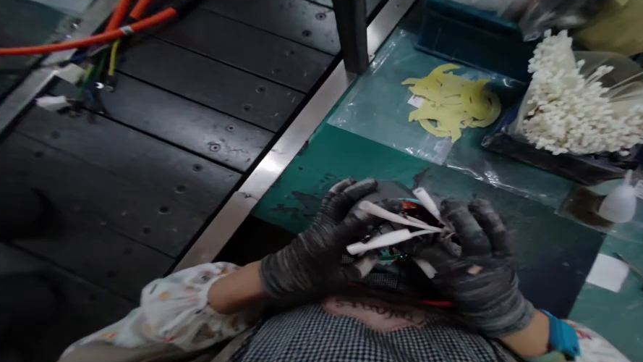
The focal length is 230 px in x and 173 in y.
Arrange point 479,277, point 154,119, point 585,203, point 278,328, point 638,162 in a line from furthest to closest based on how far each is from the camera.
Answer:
point 154,119 > point 585,203 > point 638,162 > point 278,328 > point 479,277

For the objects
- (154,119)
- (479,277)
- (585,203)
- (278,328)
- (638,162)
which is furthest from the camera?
(154,119)

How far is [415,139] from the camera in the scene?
1.156ft

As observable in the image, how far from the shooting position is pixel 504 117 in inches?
13.08

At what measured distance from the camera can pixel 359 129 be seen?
374 mm

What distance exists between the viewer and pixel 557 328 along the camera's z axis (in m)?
0.15

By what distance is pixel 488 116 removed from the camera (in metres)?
0.34

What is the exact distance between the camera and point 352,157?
1.208 feet

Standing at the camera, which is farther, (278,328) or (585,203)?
(585,203)

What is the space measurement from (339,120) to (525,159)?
0.30 meters

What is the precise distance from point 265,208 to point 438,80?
0.39m

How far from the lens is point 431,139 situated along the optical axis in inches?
13.73

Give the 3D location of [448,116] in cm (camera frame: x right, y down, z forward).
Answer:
(20.1, -13.7, 34.9)

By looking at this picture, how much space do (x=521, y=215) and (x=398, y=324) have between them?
0.28 m

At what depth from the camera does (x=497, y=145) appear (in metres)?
0.31

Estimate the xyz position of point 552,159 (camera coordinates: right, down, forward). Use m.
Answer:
(0.328, -0.045, 0.275)

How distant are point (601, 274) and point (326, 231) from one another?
1.382 feet

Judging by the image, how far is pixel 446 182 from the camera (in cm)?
32.6

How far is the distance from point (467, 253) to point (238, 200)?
0.34 meters

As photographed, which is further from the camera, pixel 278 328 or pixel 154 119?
pixel 154 119

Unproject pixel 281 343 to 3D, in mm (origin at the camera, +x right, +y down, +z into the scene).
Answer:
(-35, 184, 182)

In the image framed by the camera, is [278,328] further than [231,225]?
No

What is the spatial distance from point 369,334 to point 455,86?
0.46 m
